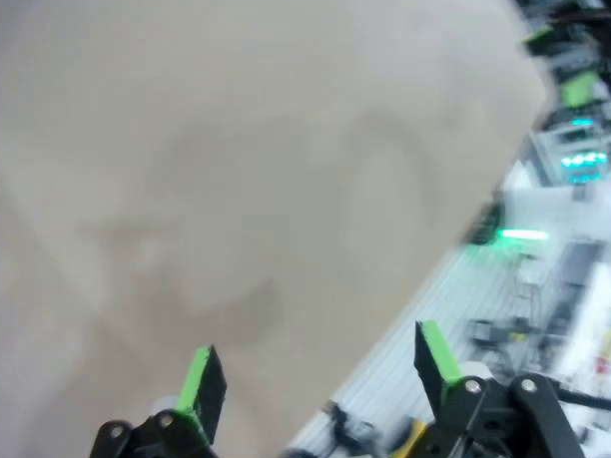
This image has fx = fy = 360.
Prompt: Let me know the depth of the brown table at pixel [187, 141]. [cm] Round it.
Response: 29

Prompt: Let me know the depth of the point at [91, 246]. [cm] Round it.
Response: 25

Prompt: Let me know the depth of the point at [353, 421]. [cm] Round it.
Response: 50

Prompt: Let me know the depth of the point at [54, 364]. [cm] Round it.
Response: 22

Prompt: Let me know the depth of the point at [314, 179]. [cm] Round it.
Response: 34

